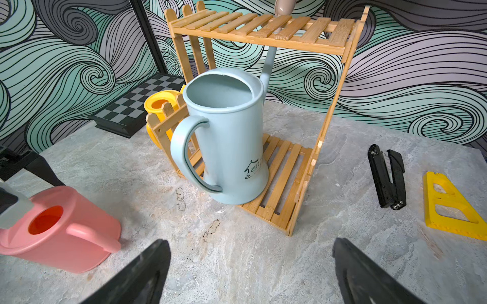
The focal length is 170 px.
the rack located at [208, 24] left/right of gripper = left
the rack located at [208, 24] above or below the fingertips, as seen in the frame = above
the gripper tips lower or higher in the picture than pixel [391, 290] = higher
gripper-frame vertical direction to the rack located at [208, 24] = up
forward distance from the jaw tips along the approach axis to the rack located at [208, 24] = 26.9cm
